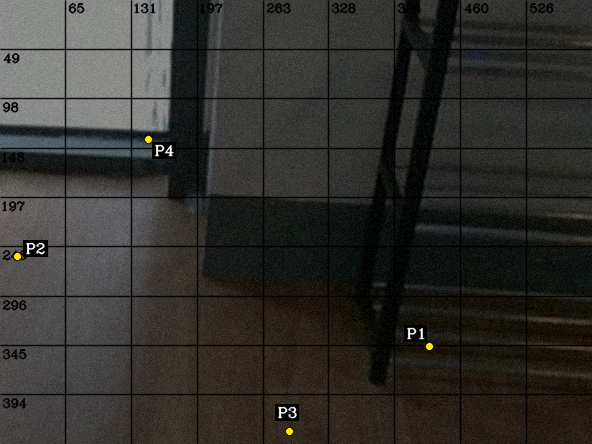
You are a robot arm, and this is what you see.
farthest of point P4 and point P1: point P4
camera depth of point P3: 90.2 cm
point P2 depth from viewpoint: 120.5 cm
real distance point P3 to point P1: 24.0 cm
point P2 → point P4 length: 47.8 cm
